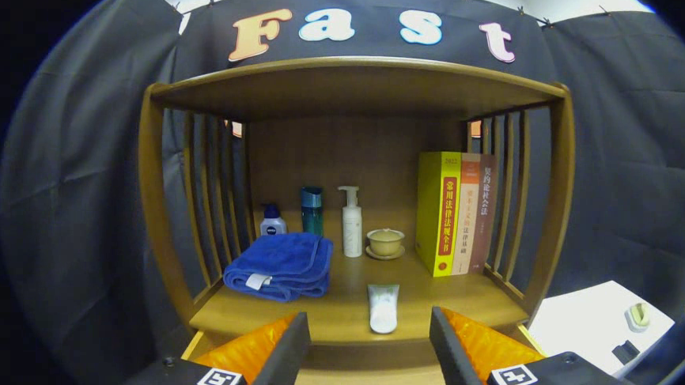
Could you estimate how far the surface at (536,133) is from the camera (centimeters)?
78.2 centimeters
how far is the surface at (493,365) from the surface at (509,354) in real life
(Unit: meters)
0.011 meters
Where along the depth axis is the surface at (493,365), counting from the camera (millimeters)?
65 millimeters
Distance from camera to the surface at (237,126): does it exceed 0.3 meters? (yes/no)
Yes
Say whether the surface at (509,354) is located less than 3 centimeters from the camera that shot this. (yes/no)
No
